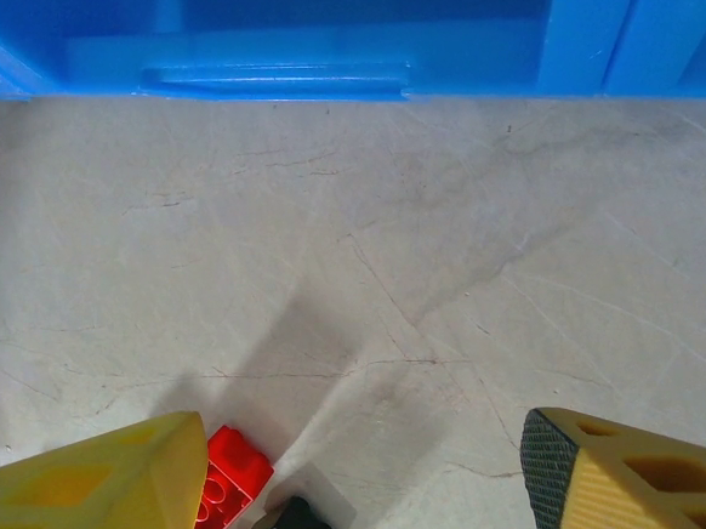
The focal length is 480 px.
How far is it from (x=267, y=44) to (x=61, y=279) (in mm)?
183

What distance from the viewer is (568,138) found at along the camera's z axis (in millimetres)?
148

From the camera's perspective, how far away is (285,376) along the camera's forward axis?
0.21m

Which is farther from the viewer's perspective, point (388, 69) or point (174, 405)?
point (174, 405)

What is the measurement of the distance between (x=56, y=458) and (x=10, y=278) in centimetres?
22.1

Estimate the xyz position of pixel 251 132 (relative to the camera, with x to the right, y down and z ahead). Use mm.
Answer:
(-39, -50, 182)

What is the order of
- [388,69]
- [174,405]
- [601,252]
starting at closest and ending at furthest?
1. [388,69]
2. [601,252]
3. [174,405]

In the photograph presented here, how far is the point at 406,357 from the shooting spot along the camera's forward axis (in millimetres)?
186

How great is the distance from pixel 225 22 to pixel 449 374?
0.15m

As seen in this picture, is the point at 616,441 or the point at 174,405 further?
the point at 174,405

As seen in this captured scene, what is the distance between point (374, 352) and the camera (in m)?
0.19

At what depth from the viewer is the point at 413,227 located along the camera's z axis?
0.563 ft

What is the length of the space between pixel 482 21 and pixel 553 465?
0.284 feet

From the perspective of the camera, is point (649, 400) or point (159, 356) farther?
point (159, 356)

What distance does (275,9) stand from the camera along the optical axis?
162mm

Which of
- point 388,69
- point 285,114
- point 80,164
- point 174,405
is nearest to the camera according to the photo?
point 388,69

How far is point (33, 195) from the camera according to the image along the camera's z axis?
226 mm

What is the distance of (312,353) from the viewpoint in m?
0.20

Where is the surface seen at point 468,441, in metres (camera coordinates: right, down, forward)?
(0.046, 0.069, 0.188)

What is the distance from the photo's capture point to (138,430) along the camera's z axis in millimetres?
83

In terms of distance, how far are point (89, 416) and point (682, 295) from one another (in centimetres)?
27.7

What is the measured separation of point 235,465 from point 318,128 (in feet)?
0.48

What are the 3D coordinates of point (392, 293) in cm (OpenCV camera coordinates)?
(1.5, 1.1, 18.1)
